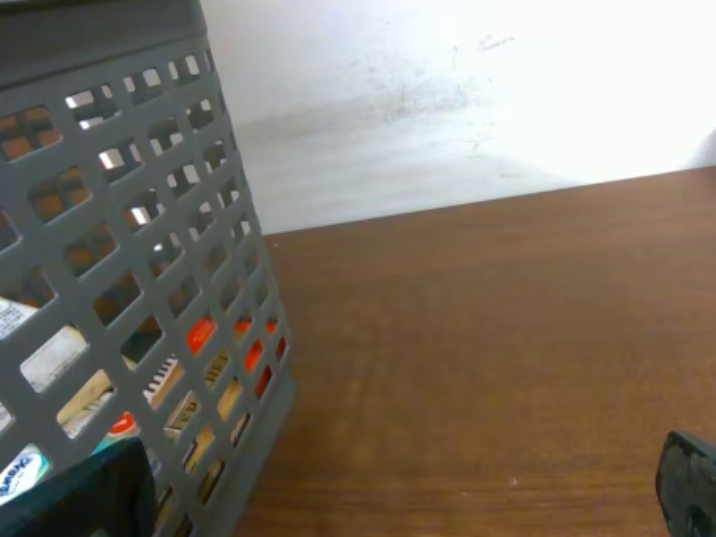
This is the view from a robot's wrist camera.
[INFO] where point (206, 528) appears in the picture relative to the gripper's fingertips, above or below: below
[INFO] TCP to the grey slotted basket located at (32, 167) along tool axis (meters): 0.104
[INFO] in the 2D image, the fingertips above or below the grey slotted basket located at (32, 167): below
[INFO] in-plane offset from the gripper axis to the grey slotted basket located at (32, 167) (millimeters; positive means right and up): (-129, 31)
